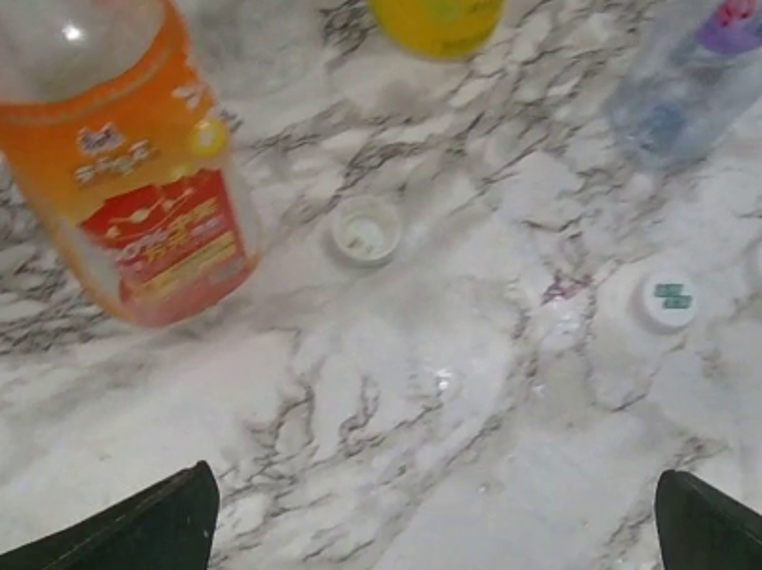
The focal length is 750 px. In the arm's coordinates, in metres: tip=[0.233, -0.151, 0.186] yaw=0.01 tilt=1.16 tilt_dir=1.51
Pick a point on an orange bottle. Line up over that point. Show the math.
Orange bottle: at (52, 35)
Going straight down, the gripper lands at: (385, 548)
Gap right in the picture ≈ -0.091 m
Gap up in the picture ≈ 0.106 m
Picture right, in the arm's axes = (cos(yaw), sin(yaw)) = (cos(0.01), sin(0.01)) = (1.000, 0.010)
Picture up, in the arm's axes = (-sin(yaw), cos(yaw)) = (-0.010, 1.000)
Move = gap right × picture right + gap up × picture up = -0.091 × (1.000, 0.010) + 0.106 × (-0.010, 1.000) = (-0.092, 0.105) m
New position = tip + move = (0.233, -0.151) + (-0.092, 0.105) = (0.141, -0.046) m
Length of the move = √((-0.092)² + 0.105²) = 0.140 m
Lined up already (within 0.02 m)? 0.140 ≥ 0.02, so no
